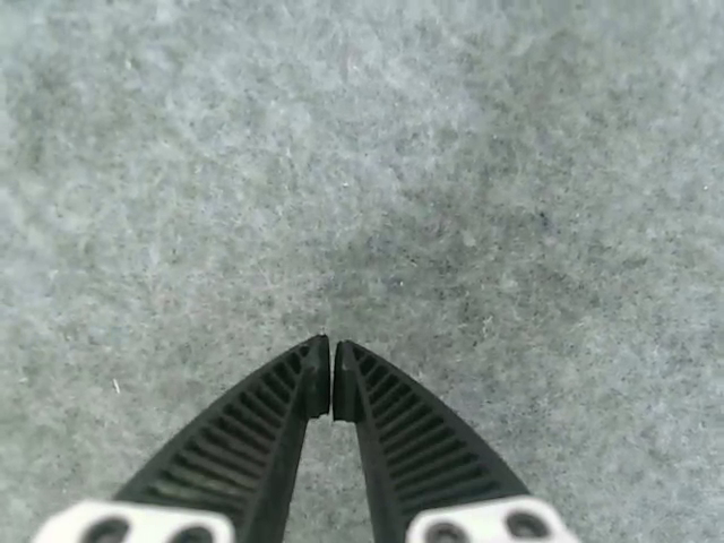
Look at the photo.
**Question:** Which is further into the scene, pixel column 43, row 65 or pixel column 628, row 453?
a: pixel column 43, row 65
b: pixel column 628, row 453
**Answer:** b

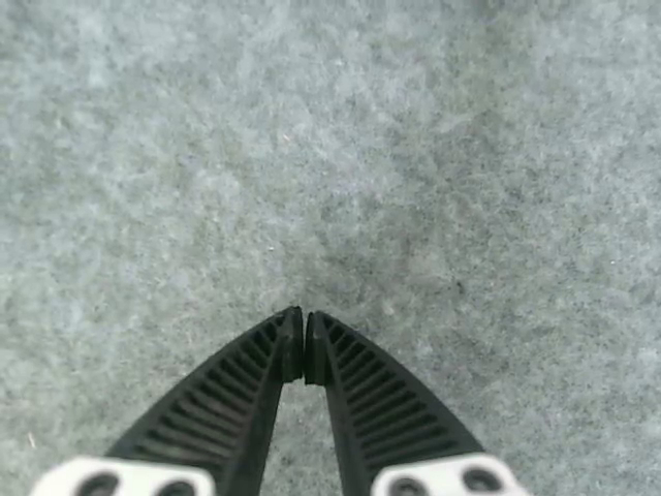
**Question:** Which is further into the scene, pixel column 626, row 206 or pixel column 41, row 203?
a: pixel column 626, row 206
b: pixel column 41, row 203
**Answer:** a

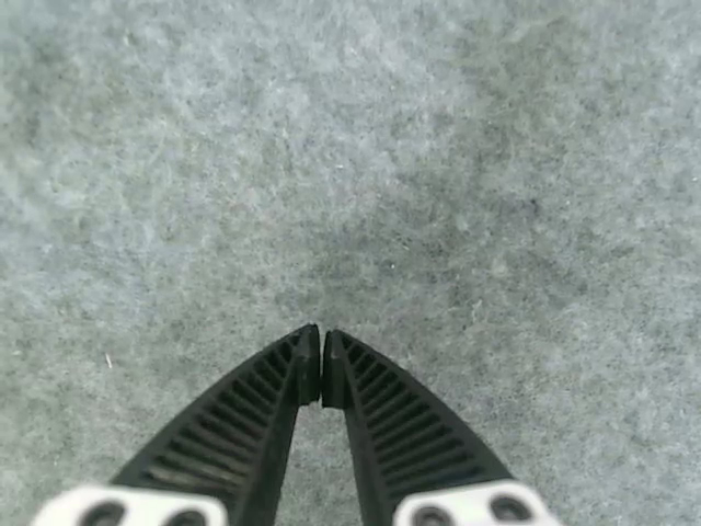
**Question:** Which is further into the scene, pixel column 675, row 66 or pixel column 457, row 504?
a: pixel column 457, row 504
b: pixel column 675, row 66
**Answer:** b

